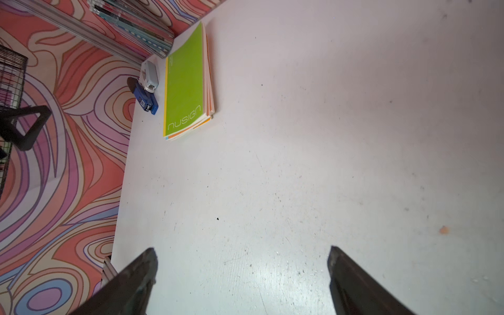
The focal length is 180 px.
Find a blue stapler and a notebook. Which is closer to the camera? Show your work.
Blue stapler: at (146, 97), depth ≈ 55.0 cm
Notebook: at (189, 109), depth ≈ 38.0 cm
Depths: 38.0 < 55.0
Answer: notebook
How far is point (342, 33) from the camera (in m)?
0.228
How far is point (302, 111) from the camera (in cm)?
24.6
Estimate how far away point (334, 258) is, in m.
0.089
